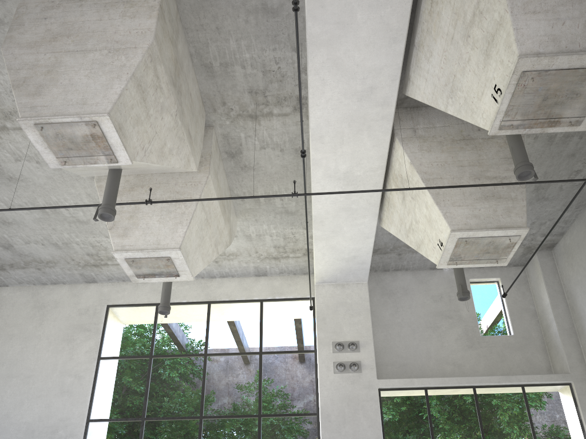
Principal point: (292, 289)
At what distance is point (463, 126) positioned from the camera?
29.1 ft

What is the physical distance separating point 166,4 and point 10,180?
6076 millimetres

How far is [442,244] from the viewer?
8336 millimetres

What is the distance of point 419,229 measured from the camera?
358 inches

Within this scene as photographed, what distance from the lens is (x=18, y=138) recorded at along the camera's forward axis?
967 cm

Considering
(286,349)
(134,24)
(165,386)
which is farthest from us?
(286,349)

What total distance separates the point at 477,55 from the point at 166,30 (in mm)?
4030

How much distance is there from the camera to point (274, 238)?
42.1 feet

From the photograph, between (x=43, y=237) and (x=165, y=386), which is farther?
(x=165, y=386)

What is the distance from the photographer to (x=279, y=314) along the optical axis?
97.1 ft

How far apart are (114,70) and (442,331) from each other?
10372 mm

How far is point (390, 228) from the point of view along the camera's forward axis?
10.6m

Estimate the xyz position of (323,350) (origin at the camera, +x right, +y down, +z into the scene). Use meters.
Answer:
(0.76, 1.52, 12.56)

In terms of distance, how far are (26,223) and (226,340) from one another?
52.1 meters

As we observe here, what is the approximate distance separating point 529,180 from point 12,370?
1382 centimetres

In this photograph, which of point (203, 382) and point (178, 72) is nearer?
point (178, 72)

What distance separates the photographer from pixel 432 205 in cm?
824

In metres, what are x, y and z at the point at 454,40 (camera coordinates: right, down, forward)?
(2.03, -3.13, 6.32)

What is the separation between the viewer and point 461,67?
250 inches

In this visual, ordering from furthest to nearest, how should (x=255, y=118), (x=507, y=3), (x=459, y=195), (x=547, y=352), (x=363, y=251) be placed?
(x=547, y=352) > (x=363, y=251) > (x=255, y=118) > (x=459, y=195) > (x=507, y=3)

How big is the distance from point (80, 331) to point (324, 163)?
879cm

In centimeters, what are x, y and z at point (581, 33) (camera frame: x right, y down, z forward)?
(299, -266, 522)

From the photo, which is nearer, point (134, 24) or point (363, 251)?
point (134, 24)
